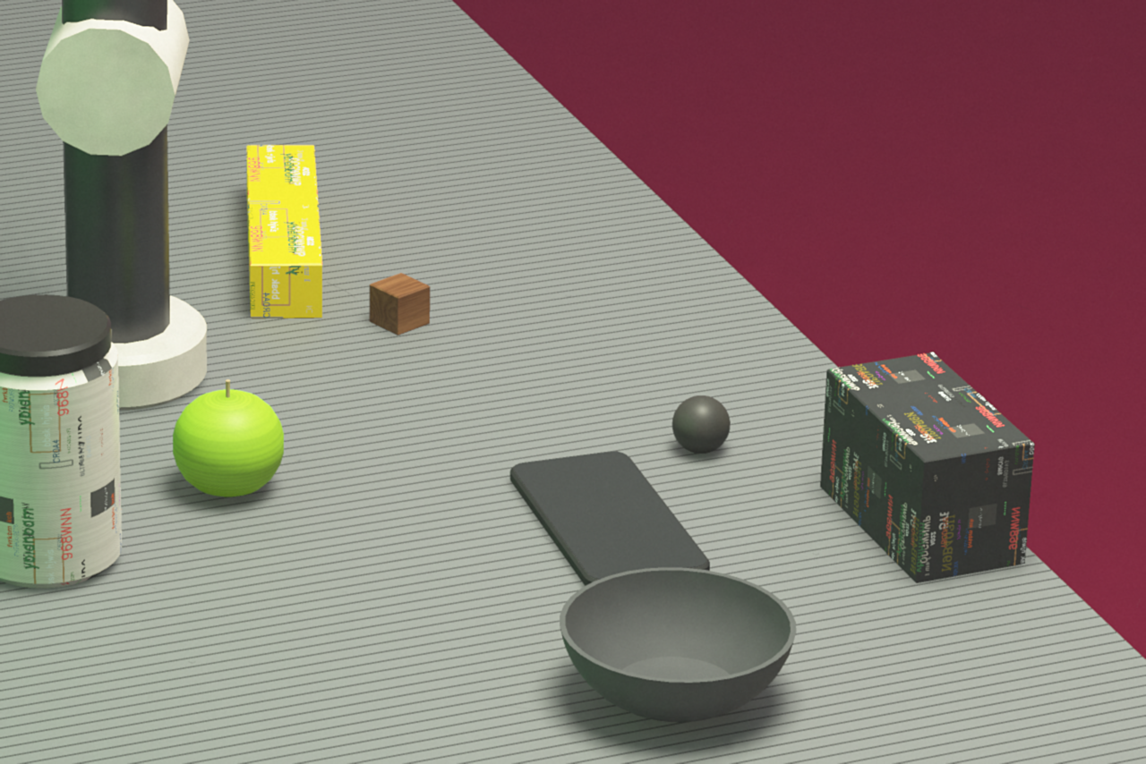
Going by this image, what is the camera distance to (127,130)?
2512 millimetres

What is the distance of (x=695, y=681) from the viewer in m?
2.227

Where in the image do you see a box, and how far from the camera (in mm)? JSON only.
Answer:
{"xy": [284, 233], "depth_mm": 2731}

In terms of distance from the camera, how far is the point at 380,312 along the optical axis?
2.692 meters

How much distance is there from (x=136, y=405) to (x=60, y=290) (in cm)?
18.0

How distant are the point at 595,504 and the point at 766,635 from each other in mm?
199

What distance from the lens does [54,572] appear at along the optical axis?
237.6 cm

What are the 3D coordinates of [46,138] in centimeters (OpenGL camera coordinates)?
(-35.4, 16.4, -295.3)

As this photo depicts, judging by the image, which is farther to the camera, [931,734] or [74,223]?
[74,223]

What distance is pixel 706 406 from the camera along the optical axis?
8.324 ft

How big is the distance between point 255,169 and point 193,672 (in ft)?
1.928

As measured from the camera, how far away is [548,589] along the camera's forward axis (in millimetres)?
2400

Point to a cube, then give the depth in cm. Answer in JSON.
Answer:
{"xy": [399, 303], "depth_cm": 267.8}

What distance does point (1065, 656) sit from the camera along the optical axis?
2.349m

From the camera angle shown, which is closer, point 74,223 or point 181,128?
point 74,223

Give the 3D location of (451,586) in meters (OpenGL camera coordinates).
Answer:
(-0.066, -0.112, -2.401)

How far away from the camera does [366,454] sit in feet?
8.341

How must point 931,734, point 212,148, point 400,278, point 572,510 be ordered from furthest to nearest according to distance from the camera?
point 212,148 > point 400,278 > point 572,510 > point 931,734

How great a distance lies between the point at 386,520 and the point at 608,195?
0.484 m
